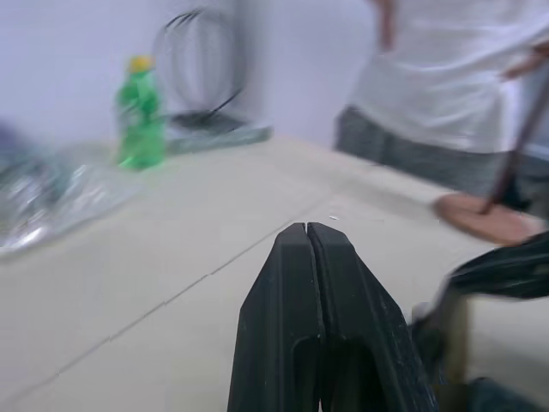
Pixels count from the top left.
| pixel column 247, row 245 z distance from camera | 0.386 meters |
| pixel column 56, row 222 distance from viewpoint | 0.336 meters |
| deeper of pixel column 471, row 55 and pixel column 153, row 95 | pixel column 471, row 55 |
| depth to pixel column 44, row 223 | 0.329 meters |
